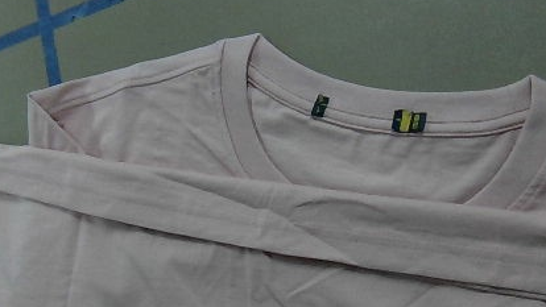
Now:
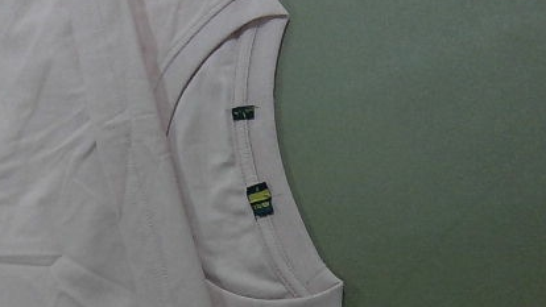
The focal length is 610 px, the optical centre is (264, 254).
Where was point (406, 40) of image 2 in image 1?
out of view
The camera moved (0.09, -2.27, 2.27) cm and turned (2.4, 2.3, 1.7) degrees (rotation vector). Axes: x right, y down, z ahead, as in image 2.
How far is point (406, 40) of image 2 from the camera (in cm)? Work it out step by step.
Same point in image 1: out of view, so can't triangulate
Estimated depth ≈ 32.0 cm
